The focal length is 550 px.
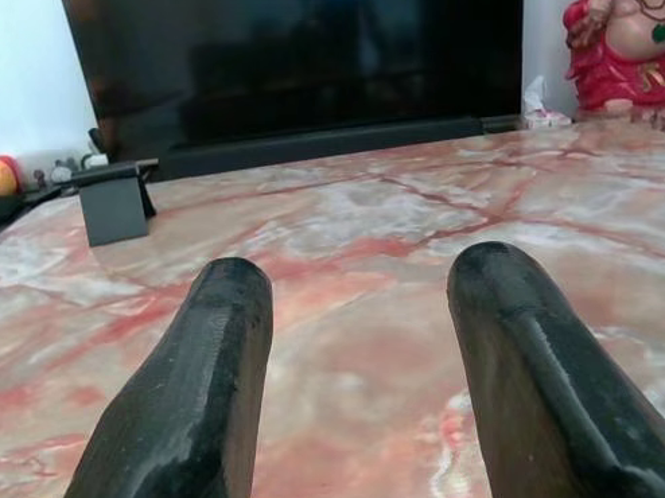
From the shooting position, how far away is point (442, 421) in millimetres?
276

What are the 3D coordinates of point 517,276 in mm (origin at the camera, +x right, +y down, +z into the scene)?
(30, 5, 89)

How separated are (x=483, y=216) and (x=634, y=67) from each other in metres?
1.016

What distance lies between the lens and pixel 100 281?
1.640ft

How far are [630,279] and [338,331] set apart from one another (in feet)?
0.683

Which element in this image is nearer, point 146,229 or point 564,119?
point 146,229

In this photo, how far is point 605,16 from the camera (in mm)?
1226

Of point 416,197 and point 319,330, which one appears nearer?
point 319,330

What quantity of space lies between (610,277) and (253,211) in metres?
0.379

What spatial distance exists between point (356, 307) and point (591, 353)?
0.326 m

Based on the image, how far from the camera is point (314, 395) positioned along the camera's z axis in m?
0.309

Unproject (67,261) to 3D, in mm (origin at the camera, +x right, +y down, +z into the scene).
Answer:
(-277, 13, 561)

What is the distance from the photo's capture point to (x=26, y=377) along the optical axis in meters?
0.366

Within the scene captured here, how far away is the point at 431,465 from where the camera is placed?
9.89 inches

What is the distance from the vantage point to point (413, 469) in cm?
25.1

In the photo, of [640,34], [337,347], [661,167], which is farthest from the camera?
[640,34]

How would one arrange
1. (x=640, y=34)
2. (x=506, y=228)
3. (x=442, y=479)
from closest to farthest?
(x=442, y=479), (x=506, y=228), (x=640, y=34)

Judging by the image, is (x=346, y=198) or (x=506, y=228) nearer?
(x=506, y=228)

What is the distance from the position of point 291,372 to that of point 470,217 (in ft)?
0.881

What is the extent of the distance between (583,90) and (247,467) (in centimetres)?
146.7

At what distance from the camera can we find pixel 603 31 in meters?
1.258

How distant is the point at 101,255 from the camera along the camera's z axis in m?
0.568

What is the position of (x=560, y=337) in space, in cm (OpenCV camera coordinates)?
(3.0, 1.2, 7.1)
